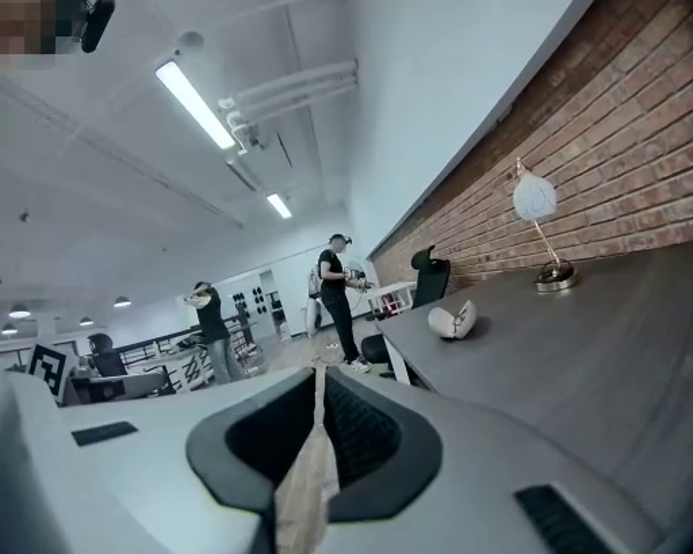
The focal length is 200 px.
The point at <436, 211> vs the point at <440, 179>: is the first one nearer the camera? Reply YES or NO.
NO.
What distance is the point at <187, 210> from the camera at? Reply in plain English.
Roughly 11.6 feet from the viewpoint.
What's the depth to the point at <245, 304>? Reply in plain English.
It's roughly 17.3 feet from the lens.
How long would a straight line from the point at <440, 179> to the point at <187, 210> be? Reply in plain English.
roughly 15.6 feet
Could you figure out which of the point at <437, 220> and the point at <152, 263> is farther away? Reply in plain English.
That's the point at <152, 263>.
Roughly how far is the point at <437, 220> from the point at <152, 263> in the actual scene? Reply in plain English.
Straight line: 23.7 feet.
